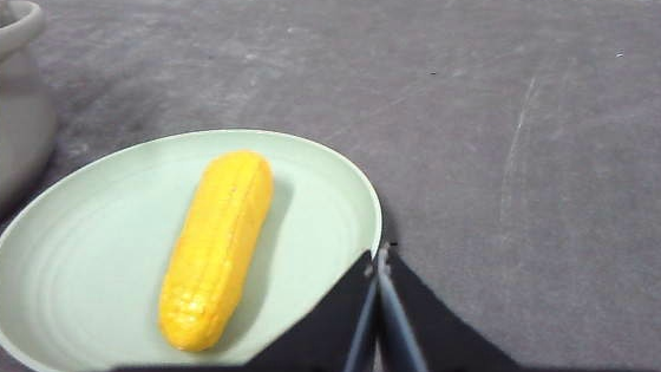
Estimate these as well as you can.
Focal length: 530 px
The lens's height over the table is 0.22 m.
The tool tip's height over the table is 0.12 m.
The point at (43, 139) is 0.04 m above the table.
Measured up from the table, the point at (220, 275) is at 0.03 m.
